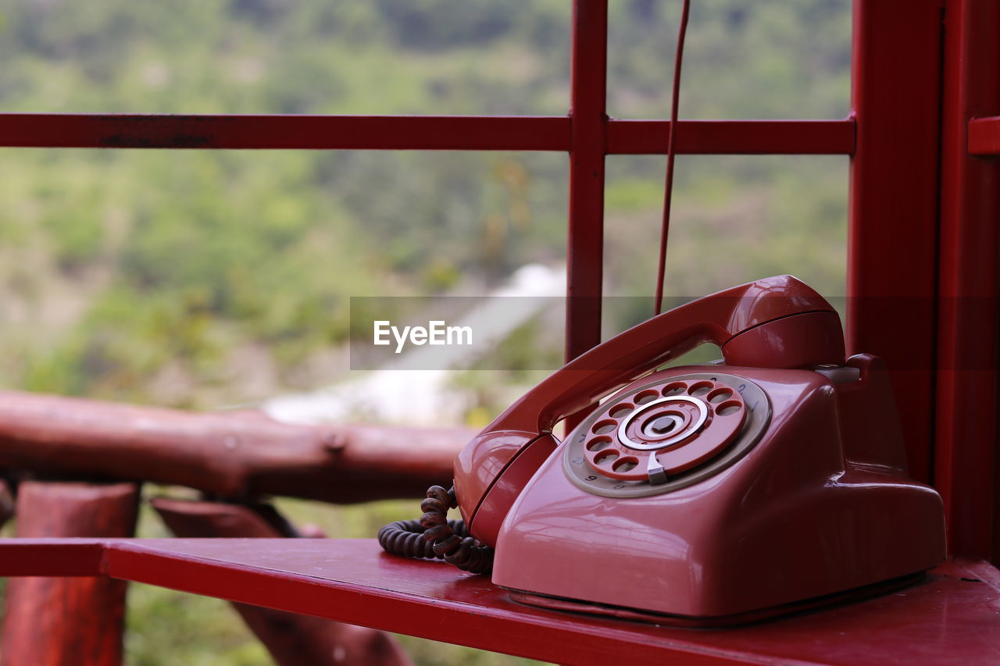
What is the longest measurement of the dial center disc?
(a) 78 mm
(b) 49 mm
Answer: b
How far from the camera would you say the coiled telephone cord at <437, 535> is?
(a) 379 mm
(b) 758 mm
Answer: b
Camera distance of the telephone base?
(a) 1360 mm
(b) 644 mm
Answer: b
